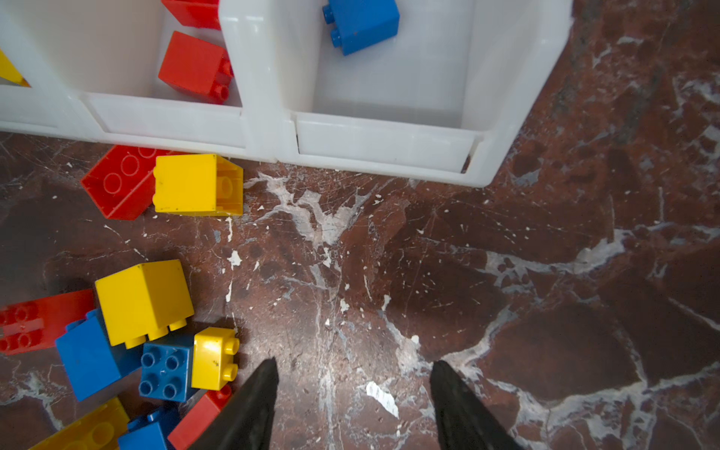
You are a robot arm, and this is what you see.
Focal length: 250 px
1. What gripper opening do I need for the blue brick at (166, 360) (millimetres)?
About 30 mm.
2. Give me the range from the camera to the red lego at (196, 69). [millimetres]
About 166 mm.
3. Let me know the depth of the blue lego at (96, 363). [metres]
About 0.152 m.
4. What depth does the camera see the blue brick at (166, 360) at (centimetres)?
About 15.7 cm.
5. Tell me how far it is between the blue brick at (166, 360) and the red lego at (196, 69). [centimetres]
About 17.4 cm.
